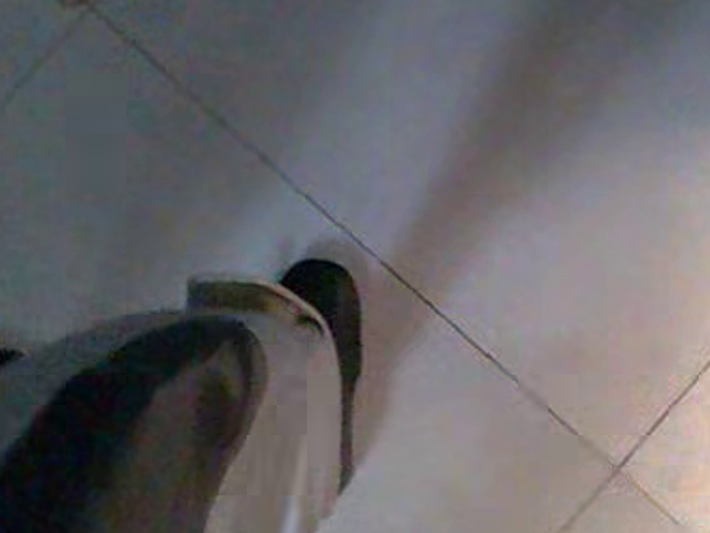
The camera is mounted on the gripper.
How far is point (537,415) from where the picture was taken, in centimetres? approximately 61.0 centimetres
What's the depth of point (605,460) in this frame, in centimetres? approximately 60.6 centimetres
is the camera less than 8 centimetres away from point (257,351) no
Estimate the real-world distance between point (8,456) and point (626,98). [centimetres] approximately 59.7 centimetres
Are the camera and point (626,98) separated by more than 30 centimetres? yes
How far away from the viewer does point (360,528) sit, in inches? approximately 24.9 inches
